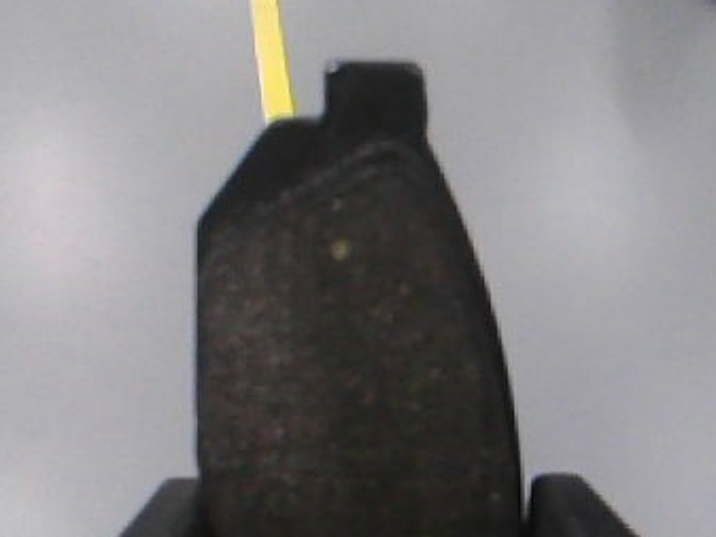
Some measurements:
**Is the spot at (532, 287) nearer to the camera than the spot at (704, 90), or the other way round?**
spot at (532, 287)

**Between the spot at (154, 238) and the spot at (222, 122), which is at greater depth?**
spot at (222, 122)

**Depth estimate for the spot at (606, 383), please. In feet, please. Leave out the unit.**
4.9

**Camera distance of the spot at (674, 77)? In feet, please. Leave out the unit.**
7.0

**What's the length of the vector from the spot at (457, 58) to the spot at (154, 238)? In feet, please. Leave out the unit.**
2.7

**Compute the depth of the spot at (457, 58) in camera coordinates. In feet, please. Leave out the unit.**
7.0

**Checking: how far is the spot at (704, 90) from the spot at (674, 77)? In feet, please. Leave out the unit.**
0.2

